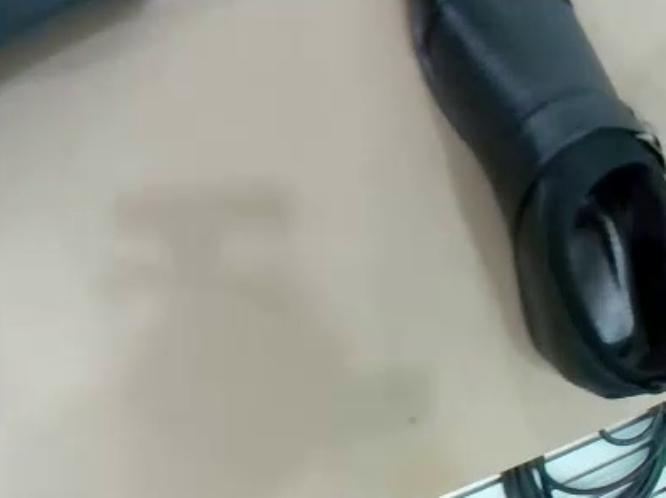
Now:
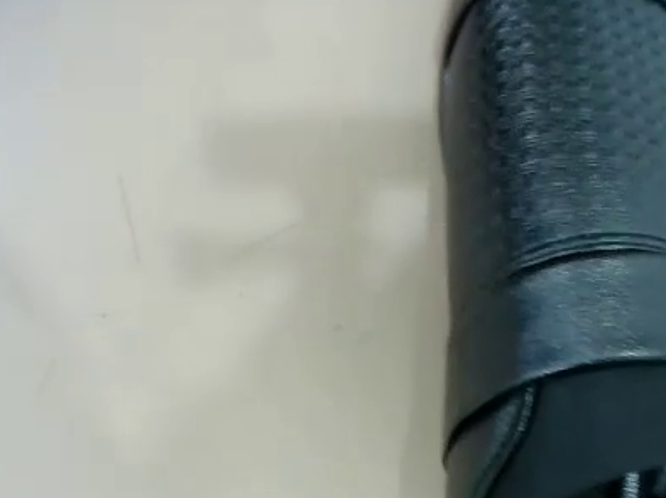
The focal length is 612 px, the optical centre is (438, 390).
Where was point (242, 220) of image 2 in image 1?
[341, 179]
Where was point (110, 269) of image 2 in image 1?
[268, 237]
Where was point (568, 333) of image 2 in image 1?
[549, 142]
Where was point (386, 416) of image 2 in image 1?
[461, 259]
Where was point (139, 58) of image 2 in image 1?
[240, 109]
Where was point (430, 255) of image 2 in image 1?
[450, 160]
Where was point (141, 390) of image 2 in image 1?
[311, 304]
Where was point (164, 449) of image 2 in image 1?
[338, 337]
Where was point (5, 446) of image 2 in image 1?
[222, 390]
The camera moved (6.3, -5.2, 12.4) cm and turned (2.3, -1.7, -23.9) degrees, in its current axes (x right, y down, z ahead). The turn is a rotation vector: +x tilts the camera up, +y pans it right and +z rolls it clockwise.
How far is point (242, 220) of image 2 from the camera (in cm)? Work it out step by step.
In image 1: (341, 179)
Lens distortion: too large to triangulate
Depth by eye: about 17.0 cm
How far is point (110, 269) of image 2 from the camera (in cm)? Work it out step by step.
In image 1: (268, 237)
Lens distortion: too large to triangulate
Depth by eye: about 17.0 cm
